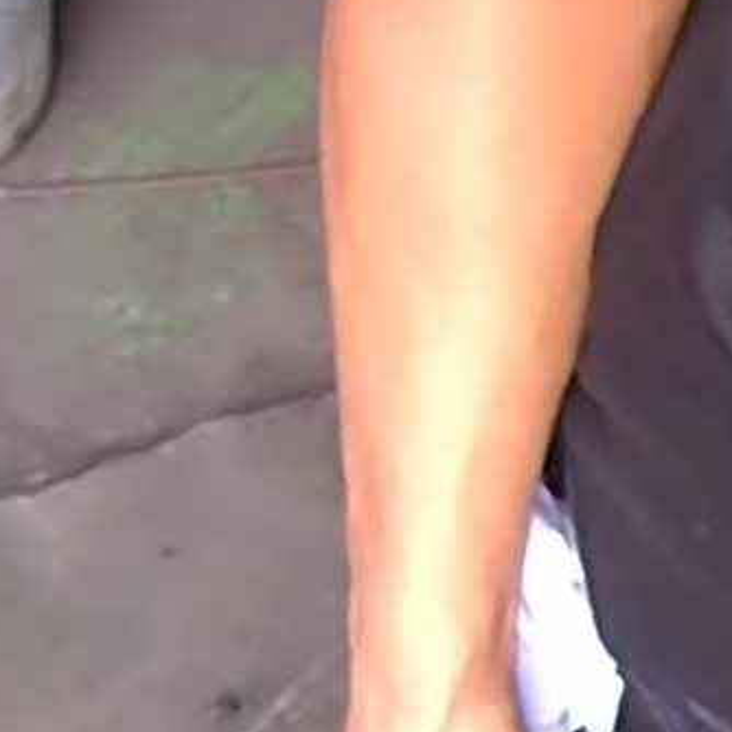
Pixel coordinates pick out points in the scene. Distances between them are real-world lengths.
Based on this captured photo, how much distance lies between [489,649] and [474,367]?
75 millimetres

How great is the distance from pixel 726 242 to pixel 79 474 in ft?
3.601

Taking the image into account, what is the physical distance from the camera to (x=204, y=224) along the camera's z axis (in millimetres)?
1473

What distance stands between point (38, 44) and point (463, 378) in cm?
108.3

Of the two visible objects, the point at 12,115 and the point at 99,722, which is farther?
the point at 12,115

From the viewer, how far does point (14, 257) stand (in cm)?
144.2

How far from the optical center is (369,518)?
15.48 inches

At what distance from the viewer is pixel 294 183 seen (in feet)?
4.894

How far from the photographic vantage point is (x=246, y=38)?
5.281ft

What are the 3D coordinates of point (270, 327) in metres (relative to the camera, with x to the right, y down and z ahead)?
(-0.089, -0.036, 1.449)

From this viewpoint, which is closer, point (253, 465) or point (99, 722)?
point (99, 722)

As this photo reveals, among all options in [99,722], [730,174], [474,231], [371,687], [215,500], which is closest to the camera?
[730,174]

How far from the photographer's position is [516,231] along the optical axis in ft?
1.170

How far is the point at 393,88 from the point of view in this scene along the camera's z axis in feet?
1.114

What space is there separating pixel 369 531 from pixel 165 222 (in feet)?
3.633

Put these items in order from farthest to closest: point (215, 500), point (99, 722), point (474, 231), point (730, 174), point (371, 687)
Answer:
1. point (215, 500)
2. point (99, 722)
3. point (371, 687)
4. point (474, 231)
5. point (730, 174)

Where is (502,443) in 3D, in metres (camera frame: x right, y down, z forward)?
(0.033, 0.018, 0.377)

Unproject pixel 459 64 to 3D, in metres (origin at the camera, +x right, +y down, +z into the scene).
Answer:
(0.020, -0.066, 0.334)

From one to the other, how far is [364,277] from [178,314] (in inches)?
43.07

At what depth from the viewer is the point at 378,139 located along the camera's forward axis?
1.138 ft

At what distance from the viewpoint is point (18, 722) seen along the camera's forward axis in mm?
1253

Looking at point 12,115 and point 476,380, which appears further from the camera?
point 12,115

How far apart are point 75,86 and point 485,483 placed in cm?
129.7
